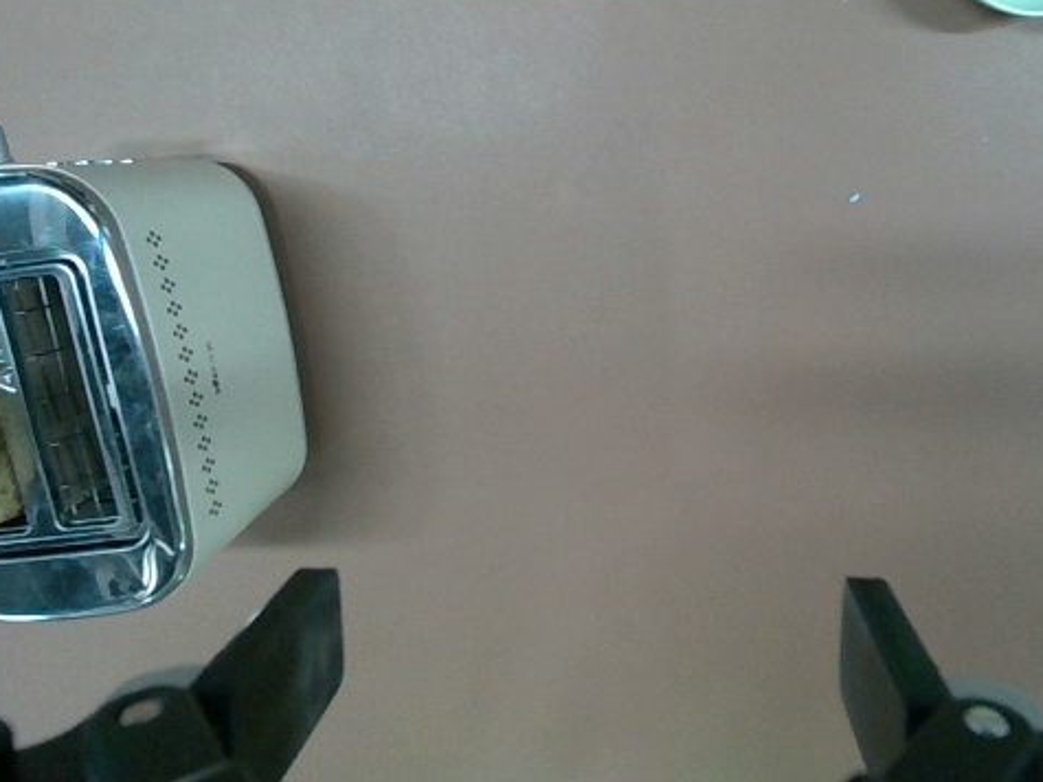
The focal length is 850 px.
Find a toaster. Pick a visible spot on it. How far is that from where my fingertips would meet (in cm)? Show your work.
Where the fingertips would meet: at (592, 623), depth ≈ 16.4 cm
Toaster: at (115, 286), depth ≈ 43.8 cm
Forward = object depth - fingertip depth = 43.8 - 16.4 = 27.4 cm
Right of the fingertips ≈ -26.5 cm
Down from the fingertips ≈ -7.0 cm
Total distance = √(forward² + right² + down²) = √(27.4² + (-26.5)² + (-7.0)²) = 38.8 cm
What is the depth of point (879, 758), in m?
0.124
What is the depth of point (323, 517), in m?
0.648
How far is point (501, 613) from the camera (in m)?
0.657
